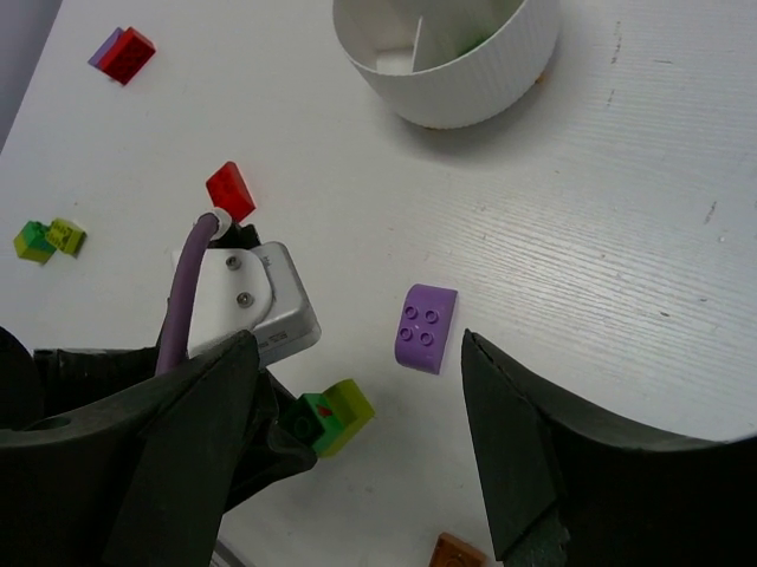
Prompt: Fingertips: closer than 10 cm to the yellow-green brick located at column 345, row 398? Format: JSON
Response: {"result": false}

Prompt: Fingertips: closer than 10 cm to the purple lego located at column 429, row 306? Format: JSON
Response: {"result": false}

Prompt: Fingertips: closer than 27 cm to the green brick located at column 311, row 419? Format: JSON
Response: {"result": true}

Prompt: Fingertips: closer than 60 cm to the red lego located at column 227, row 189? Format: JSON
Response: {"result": true}

